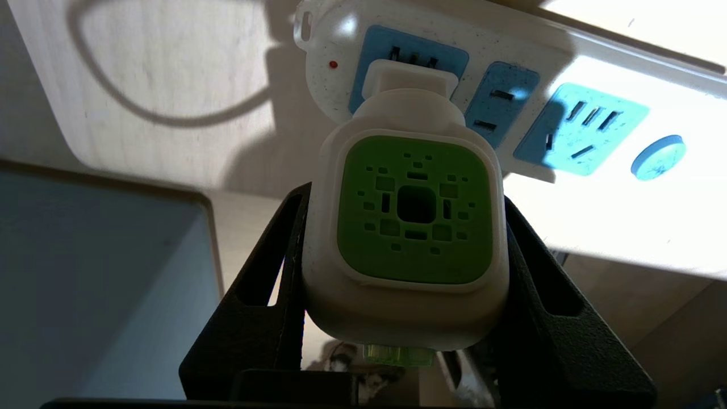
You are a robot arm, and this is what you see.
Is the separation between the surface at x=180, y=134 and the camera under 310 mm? yes
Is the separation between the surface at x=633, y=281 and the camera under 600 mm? no
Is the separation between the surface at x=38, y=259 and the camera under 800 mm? no
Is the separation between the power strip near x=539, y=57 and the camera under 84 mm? no
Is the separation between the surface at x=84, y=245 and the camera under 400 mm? no
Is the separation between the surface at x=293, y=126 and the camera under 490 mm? yes
